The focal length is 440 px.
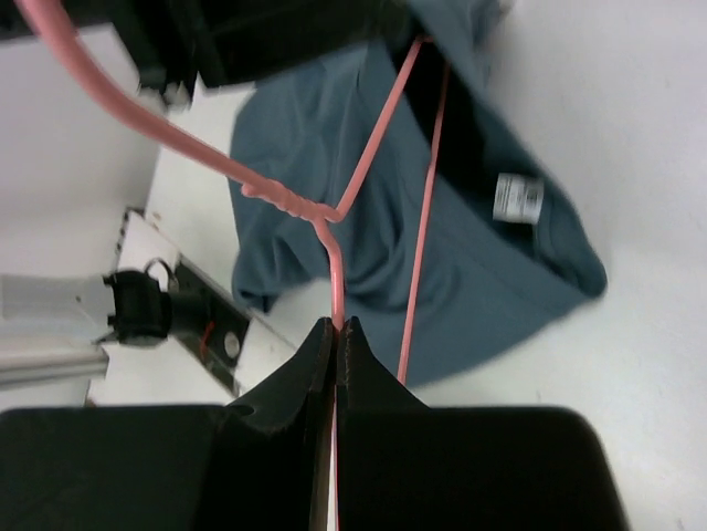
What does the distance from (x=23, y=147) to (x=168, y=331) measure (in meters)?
0.39

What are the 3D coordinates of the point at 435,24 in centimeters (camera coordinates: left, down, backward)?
(-3.3, -10.1, -18.0)

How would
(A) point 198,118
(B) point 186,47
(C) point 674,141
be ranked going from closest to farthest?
1. (B) point 186,47
2. (C) point 674,141
3. (A) point 198,118

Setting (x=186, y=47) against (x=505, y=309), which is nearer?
(x=186, y=47)

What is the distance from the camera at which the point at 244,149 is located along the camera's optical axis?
1.806 feet

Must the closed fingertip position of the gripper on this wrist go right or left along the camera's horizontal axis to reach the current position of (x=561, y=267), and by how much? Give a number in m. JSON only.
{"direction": "right", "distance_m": 0.144}

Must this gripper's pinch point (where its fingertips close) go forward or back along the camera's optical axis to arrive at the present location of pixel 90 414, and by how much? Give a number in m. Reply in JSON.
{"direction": "back", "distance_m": 0.116}

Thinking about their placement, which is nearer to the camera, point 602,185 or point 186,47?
point 186,47

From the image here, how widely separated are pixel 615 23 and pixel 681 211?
139mm

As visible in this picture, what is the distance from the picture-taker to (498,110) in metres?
0.34

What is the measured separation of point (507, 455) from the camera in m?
0.03

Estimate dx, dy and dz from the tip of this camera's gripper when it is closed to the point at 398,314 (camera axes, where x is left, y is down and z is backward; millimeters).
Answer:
(-41, 19, -215)

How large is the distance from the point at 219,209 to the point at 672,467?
555 millimetres

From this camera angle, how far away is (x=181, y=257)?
2.176 feet

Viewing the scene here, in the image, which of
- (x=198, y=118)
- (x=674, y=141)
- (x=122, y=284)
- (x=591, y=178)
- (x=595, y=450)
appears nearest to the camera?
(x=595, y=450)

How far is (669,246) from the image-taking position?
27.3 cm

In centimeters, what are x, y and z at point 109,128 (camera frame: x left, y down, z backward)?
(41.0, -23.3, -72.2)

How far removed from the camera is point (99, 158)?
734 mm

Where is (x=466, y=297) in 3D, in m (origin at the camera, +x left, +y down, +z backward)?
(-0.086, 0.022, -0.339)

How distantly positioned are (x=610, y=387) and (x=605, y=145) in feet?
0.54

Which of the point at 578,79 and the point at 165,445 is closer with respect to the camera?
the point at 165,445

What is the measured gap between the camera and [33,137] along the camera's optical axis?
654mm

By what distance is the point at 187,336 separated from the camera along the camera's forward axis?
649 millimetres

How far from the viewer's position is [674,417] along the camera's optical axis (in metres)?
0.27

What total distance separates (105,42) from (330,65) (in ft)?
1.41

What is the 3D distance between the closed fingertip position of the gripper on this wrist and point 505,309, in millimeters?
211

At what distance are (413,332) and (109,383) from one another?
705mm
